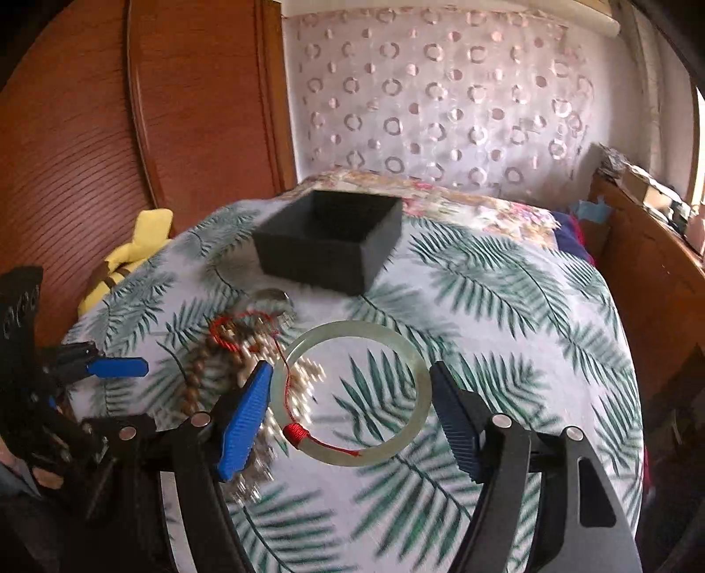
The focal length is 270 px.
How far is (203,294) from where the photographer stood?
28.2cm

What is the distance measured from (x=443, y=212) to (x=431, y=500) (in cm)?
113.0

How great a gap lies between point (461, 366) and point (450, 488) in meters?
0.094

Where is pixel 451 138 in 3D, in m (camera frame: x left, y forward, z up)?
(-0.730, 1.629, 1.153)

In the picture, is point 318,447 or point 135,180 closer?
point 318,447

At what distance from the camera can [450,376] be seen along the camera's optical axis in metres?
0.098

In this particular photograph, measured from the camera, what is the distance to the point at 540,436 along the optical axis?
63 mm

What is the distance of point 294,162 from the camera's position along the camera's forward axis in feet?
7.231

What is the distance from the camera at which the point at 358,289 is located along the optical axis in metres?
0.250

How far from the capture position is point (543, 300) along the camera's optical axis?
234mm

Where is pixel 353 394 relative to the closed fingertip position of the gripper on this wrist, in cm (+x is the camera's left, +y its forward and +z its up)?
(0.0, 5.4, -3.2)

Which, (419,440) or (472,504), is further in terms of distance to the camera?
(419,440)

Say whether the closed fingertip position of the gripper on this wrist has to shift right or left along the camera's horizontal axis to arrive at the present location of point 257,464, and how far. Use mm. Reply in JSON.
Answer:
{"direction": "left", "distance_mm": 59}

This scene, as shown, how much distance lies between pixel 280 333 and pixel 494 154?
6.646 ft

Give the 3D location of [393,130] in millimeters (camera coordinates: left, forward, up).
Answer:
(-322, 1767, 1262)

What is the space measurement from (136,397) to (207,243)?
27.3cm

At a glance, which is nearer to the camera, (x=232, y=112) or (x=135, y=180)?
(x=135, y=180)

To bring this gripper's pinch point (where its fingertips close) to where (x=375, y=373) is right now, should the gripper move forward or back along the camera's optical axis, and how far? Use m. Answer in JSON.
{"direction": "forward", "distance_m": 0.066}

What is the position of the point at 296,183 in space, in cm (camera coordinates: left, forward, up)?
(51.0, 235.3, 106.7)

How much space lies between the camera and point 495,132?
1.461 metres

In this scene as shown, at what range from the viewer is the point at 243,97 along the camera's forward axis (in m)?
0.931

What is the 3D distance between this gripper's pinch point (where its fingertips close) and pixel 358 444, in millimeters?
62

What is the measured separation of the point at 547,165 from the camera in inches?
55.25

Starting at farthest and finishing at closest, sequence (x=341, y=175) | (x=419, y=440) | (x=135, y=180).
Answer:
(x=341, y=175), (x=135, y=180), (x=419, y=440)

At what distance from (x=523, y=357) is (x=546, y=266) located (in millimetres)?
162

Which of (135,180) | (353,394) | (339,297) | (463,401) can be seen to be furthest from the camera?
(135,180)

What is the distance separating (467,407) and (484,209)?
1248mm
